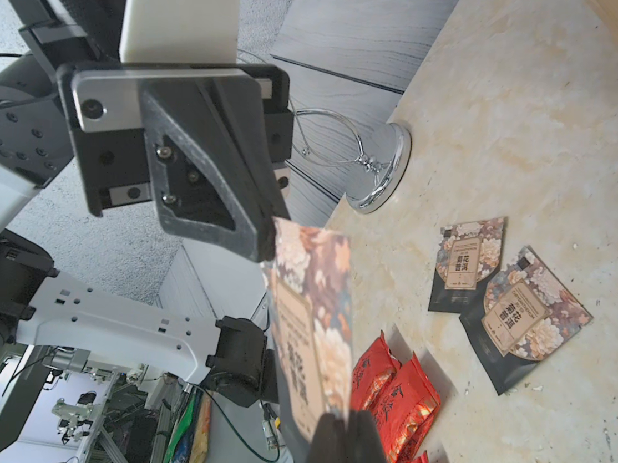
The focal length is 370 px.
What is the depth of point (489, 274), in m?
0.34
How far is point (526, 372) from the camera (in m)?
0.28
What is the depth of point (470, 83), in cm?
48.0
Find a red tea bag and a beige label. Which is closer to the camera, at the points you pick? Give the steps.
Red tea bag: at (377, 367), depth ≈ 38.5 cm
Beige label: at (517, 311), depth ≈ 30.0 cm
Comparison: 30.0 < 38.5
Answer: beige label
